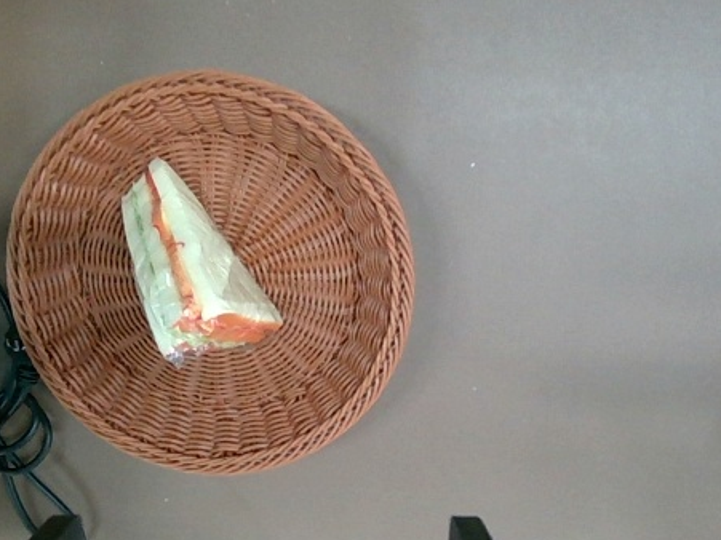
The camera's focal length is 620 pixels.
Would a person carrying the basket @ (330, 242) over to the sandwich have to move it toward the right or the left side of the photo? Return JSON. Answer: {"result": "left"}
Robot gripper fingers open to 71 centimetres: is the basket @ (330, 242) narrow enough to fit between them? Return JSON. Answer: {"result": true}
